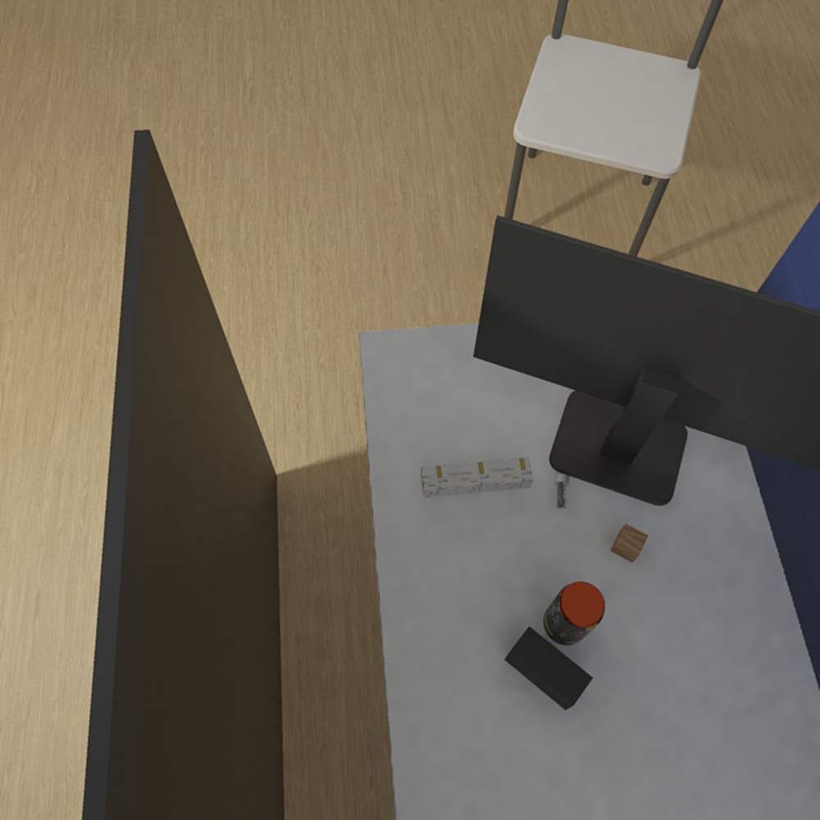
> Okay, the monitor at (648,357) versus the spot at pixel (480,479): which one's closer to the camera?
The monitor at (648,357).
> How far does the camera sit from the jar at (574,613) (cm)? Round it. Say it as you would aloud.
One hundred sixteen centimetres.
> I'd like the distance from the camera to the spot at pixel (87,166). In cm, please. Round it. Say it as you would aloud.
Two hundred sixty-three centimetres.
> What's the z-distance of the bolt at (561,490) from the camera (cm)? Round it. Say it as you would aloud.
One hundred thirty-eight centimetres.
